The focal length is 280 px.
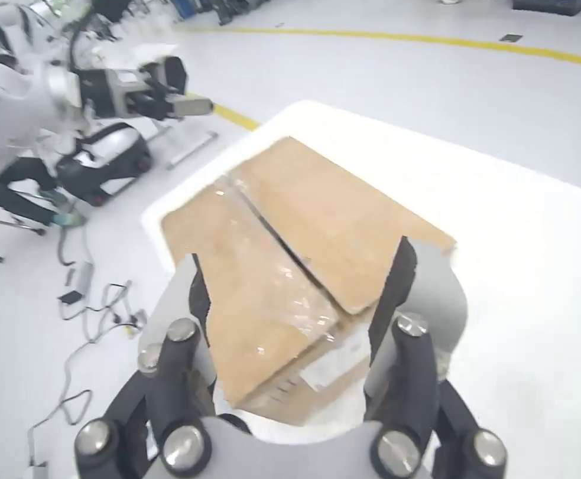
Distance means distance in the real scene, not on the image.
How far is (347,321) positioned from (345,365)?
0.257ft

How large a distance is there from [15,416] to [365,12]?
4172mm

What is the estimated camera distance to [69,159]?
79.06 inches

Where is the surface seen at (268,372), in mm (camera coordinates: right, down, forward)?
(-20, 110, 223)

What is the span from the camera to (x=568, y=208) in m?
0.387

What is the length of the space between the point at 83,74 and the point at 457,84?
202.8cm

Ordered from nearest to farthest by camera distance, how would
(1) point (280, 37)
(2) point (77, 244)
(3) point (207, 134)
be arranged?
(2) point (77, 244) → (3) point (207, 134) → (1) point (280, 37)

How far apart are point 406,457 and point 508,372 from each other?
1.153 feet

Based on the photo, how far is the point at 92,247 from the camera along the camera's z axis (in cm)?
186.8

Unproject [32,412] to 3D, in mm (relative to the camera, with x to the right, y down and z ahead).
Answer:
(-1212, 807, 1204)

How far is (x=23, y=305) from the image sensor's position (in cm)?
171.4

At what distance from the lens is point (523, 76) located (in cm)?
157.0

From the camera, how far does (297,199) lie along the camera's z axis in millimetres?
343

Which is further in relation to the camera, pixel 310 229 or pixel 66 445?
pixel 66 445

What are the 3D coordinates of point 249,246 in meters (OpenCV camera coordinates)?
(-0.050, 0.010, 0.323)

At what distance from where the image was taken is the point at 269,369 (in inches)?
8.85

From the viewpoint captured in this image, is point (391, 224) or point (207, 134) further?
point (207, 134)

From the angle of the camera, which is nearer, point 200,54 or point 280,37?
point 280,37

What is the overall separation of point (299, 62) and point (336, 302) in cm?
292.4

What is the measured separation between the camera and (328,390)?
0.974 ft

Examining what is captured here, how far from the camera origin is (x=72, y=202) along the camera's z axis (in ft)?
7.588

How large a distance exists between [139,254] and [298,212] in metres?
1.626

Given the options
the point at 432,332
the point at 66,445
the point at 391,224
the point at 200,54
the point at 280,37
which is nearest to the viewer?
the point at 432,332
